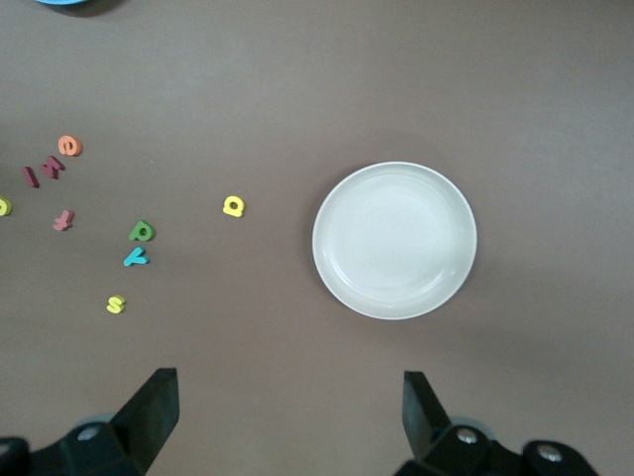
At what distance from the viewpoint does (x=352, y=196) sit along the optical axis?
477mm

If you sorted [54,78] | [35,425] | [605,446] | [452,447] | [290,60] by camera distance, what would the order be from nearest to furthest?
1. [452,447]
2. [290,60]
3. [54,78]
4. [605,446]
5. [35,425]

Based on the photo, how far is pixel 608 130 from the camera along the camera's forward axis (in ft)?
1.455

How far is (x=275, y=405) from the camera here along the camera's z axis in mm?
559

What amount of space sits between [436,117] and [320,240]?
0.204 meters

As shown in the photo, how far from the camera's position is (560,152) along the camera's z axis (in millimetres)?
453

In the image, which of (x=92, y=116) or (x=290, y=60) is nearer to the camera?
(x=290, y=60)

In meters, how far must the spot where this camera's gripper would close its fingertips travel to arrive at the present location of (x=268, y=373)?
0.412

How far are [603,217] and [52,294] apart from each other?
0.751m

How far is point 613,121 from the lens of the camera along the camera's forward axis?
441 mm

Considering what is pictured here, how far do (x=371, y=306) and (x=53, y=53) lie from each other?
0.520 metres

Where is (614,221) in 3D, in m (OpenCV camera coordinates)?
(0.360, -0.022, 0.463)

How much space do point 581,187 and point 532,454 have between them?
463mm

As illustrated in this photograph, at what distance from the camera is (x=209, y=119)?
48.3cm

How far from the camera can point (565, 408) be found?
516 mm

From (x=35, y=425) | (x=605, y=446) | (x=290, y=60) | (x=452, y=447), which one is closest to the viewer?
(x=452, y=447)

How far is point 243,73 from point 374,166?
19.8 cm

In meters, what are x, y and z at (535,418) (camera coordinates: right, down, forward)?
(0.298, 0.247, 0.524)

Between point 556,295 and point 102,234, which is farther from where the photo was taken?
point 102,234

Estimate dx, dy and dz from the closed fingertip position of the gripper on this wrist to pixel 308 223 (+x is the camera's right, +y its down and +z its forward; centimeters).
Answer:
(-0.3, -8.0, 33.5)

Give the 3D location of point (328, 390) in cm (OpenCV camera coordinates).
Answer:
(1.3, 21.5, 54.6)

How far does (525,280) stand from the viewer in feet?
1.600

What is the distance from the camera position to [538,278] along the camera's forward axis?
1.593 ft

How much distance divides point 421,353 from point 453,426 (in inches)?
17.17

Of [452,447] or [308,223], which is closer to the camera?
[452,447]

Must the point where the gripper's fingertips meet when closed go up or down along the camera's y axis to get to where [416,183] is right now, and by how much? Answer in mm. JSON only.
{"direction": "up", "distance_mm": 127}

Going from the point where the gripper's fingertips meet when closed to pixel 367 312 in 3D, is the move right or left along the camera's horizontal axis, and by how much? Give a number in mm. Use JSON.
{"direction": "right", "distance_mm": 72}
